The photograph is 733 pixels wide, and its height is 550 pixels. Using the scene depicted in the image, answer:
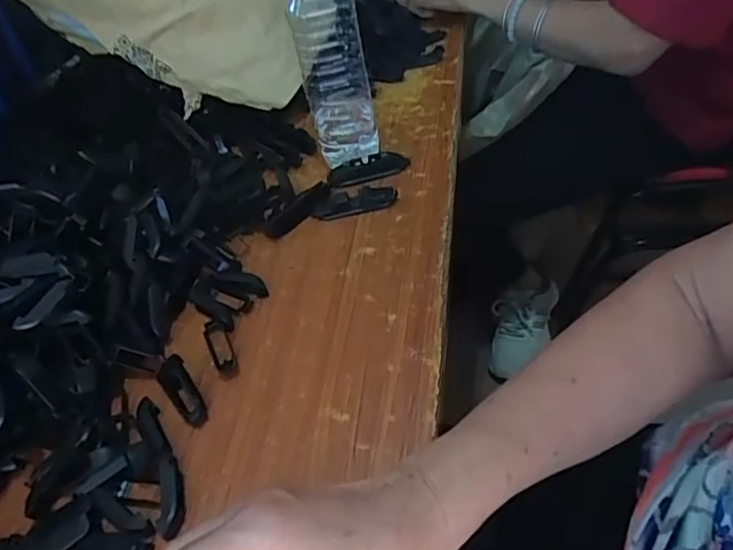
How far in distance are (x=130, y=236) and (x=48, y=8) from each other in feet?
0.892

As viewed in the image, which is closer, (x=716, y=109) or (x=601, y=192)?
(x=716, y=109)

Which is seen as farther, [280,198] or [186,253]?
[280,198]

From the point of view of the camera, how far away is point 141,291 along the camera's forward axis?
0.468m

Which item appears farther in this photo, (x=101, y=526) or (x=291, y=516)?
(x=101, y=526)

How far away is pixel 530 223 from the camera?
88.1 centimetres

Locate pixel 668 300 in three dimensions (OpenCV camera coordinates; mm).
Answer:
(179, 15, 331)

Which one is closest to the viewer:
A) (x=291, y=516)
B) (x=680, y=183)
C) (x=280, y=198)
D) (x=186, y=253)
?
(x=291, y=516)

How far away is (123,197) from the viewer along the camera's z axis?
1.749 ft

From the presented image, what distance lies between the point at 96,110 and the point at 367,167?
334 millimetres

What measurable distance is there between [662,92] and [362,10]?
37.6 centimetres

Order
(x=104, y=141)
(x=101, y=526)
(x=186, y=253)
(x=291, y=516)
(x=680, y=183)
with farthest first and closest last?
(x=680, y=183) → (x=104, y=141) → (x=186, y=253) → (x=101, y=526) → (x=291, y=516)

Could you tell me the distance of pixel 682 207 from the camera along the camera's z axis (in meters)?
0.772

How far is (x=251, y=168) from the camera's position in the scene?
569 millimetres

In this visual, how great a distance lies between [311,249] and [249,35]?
250 mm

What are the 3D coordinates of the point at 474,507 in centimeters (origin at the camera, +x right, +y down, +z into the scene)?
(5.1, 11.1, 26.5)

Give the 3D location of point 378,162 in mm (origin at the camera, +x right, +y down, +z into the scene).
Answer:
(13, -113, 559)

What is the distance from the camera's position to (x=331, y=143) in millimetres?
570

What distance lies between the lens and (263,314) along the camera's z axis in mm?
474

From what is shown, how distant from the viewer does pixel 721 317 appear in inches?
12.09

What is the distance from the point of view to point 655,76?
24.14 inches

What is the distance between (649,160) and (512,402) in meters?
0.572

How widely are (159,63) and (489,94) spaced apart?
2.003 ft
